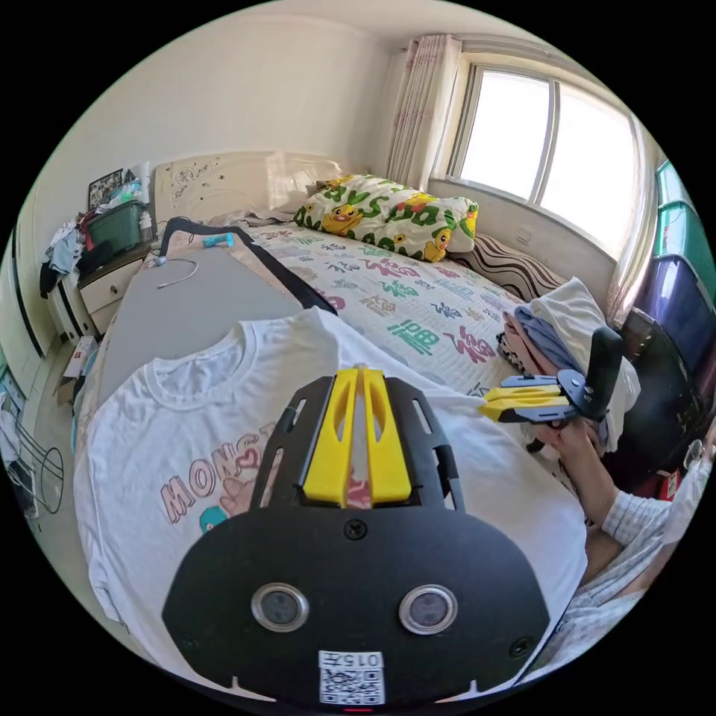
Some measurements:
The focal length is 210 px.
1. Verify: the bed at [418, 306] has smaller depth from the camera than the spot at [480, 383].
no
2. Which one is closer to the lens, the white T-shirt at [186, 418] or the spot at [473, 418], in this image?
white T-shirt at [186, 418]
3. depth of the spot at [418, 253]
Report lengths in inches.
39.6
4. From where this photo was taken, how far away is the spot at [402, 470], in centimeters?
6.6
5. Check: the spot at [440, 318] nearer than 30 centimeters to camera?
no
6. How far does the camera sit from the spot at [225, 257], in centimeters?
73.3
